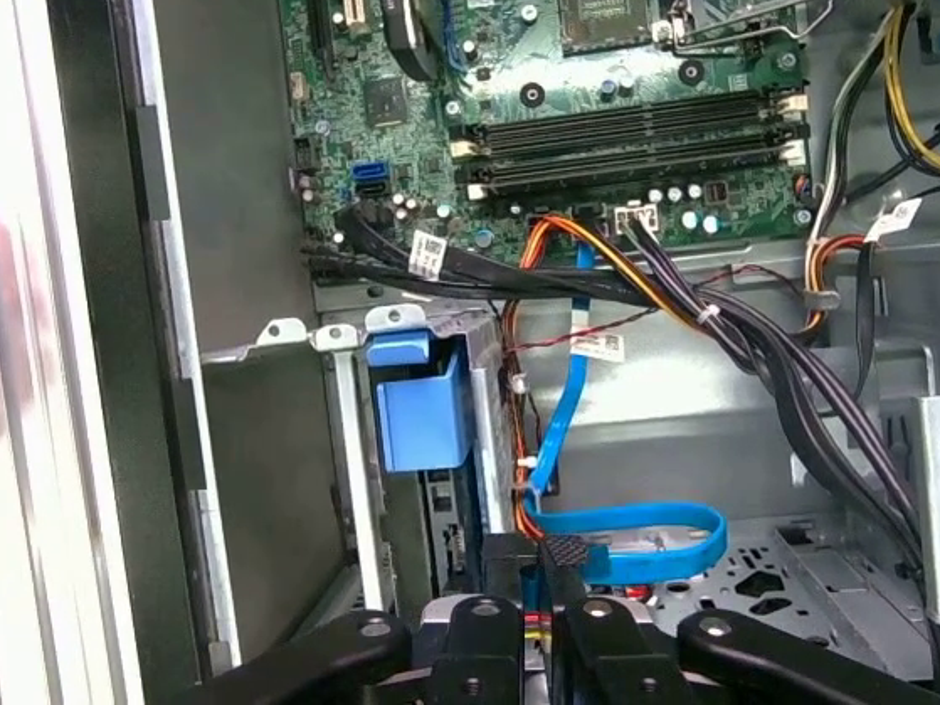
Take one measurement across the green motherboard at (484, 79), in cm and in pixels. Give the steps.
True size ~ 24.6 cm
Opposite edges: (290, 79), (804, 79)
Apparent size = 804 - 290 = 514 px
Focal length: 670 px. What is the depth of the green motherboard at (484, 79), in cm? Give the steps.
Depth = focal length * true size / apparent size = 670 * 24.6 / 514 = 32.1 cm
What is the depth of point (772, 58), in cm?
30.9
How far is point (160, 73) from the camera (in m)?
0.18
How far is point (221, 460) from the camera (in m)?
0.23
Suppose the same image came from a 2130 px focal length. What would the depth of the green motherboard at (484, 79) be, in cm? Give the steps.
Depth = focal length * true size / apparent size = 2130 * 24.6 / 514 = 101.9 cm
